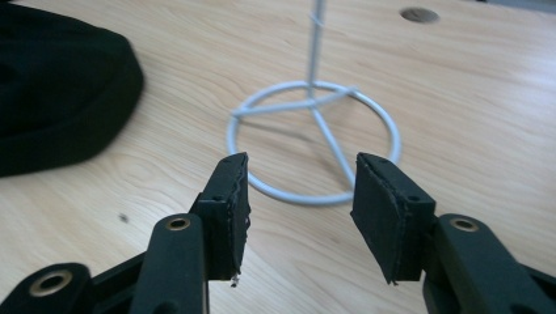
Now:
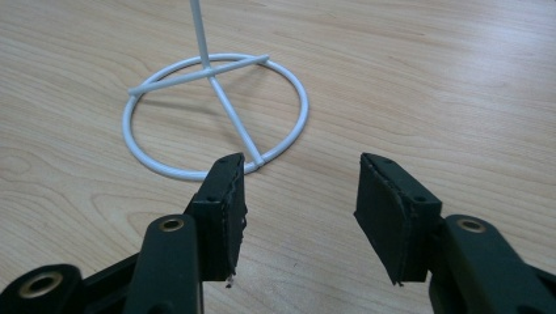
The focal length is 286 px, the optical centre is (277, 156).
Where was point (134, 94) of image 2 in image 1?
[235, 116]
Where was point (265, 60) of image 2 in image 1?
[354, 92]
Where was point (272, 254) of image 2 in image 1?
[376, 283]
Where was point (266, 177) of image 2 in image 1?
hidden
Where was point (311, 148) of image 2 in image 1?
hidden
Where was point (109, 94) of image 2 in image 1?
[211, 113]
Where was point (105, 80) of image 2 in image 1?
[206, 99]
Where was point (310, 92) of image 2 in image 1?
[398, 126]
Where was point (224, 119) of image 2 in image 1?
[319, 147]
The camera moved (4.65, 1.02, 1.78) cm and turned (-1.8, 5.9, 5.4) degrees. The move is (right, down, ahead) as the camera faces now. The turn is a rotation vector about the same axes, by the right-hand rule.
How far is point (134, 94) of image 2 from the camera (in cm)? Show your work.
Match in image 1: (235, 116)
Lens distortion: small
Corrected for the turn = (235, 116) rotated by (1.8, -5.9, -5.4) degrees = (200, 111)
Disparity in x = 200 - 134 = 66 px
Pixels from centre = 200 - 277 = -77 px
Depth = (focal length × move right - pixels from centre × move ahead) / disparity = (286 × 4.65 - (-77) × 1.78) / 66 = (1329.9 - (-137.06)) / 66 = 1466.96 / 66 = 22.2 cm
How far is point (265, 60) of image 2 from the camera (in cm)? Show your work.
Match in image 1: (354, 92)
Lens distortion: small
Corrected for the turn = (354, 92) rotated by (1.8, -5.9, -5.4) degrees = (317, 78)
Disparity in x = 317 - 265 = 52 px
Pixels from centre = 317 - 277 = 40 px
Depth = (focal length × move right - pixels from centre × move ahead) / disparity = (286 × 4.65 - 40 × 1.78) / 52 = (1329.9 - 71.2) / 52 = 1258.7 / 52 = 24.2 cm
